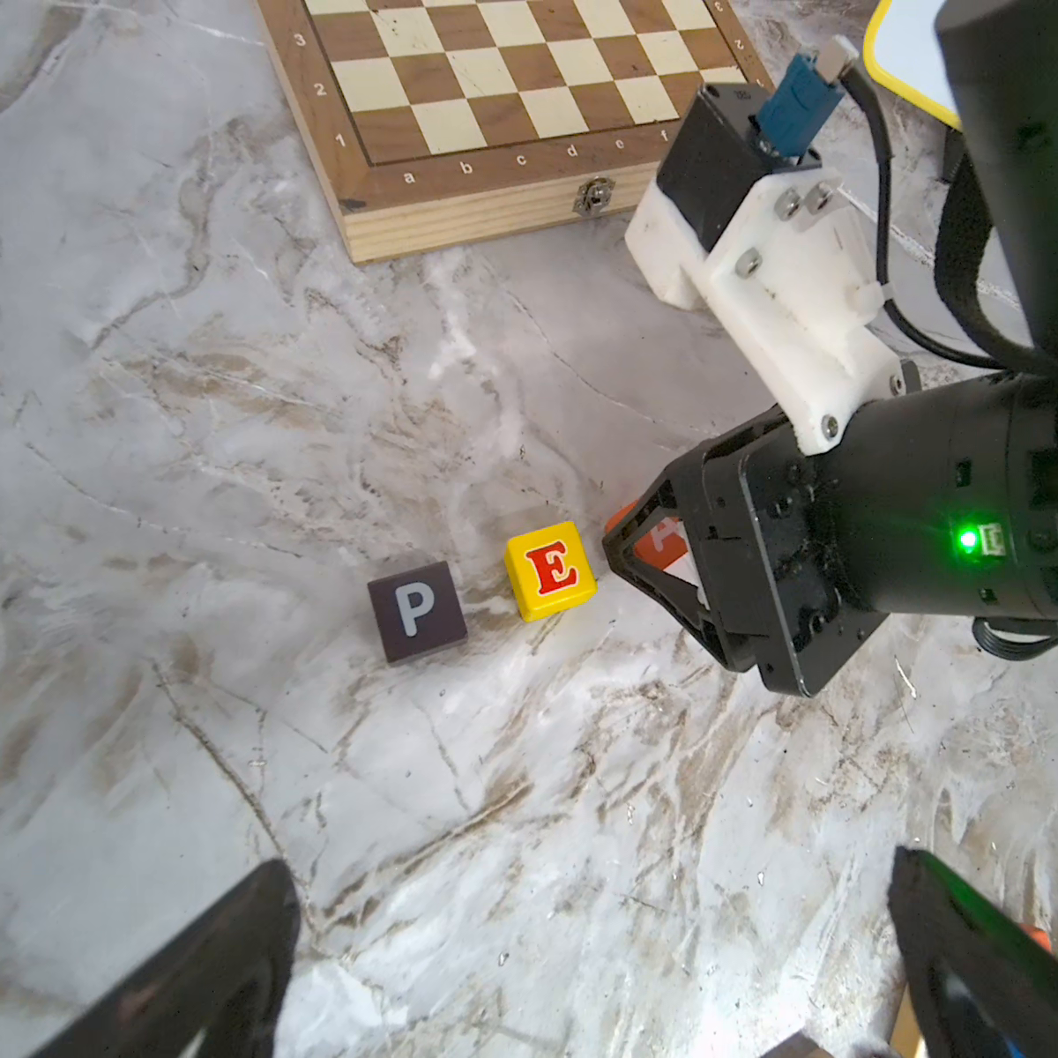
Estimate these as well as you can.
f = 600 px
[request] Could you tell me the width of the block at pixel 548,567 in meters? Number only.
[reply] 0.03
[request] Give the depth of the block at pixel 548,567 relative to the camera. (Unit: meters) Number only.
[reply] 0.23
